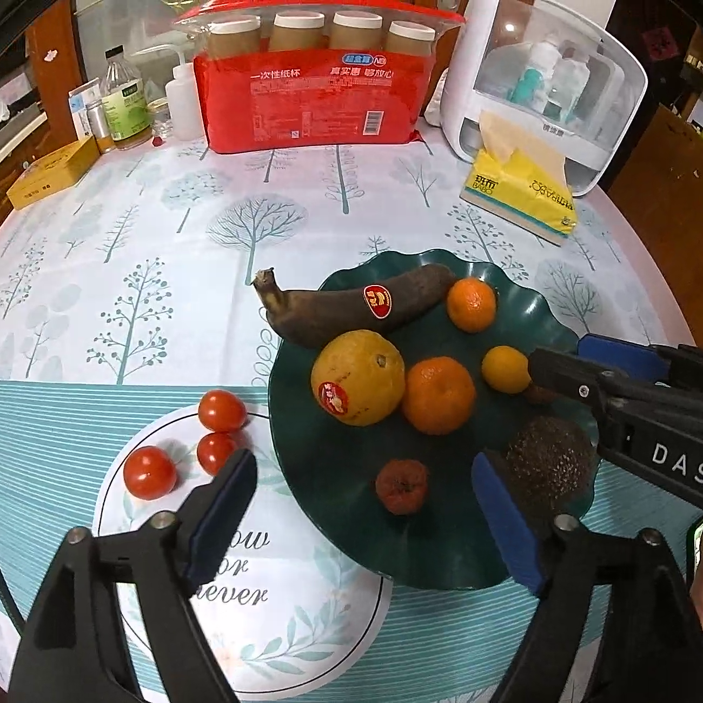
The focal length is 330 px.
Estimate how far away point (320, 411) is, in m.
0.197
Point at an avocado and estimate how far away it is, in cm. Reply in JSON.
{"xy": [547, 470], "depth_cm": 15.2}
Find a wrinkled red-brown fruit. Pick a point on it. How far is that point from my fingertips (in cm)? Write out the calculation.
Where the fingertips would meet: pixel (360, 453), depth ~ 13.1 cm
Wrinkled red-brown fruit: pixel (400, 485), depth ~ 16.8 cm
Ahead = object depth - fingertip depth = 16.8 - 13.1 = 3.7 cm
Right of the fingertips ~ 2.1 cm
Down from the fingertips ~ 2.8 cm
Total distance = sqrt(ahead**2 + right**2 + down**2) = sqrt(3.7**2 + 2.1**2 + 2.8**2) = 5.1 cm
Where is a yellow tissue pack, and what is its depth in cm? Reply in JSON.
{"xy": [519, 194], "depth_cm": 29.9}
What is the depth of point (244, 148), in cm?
34.1
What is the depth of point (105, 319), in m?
0.223
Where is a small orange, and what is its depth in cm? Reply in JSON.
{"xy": [505, 367], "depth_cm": 20.7}
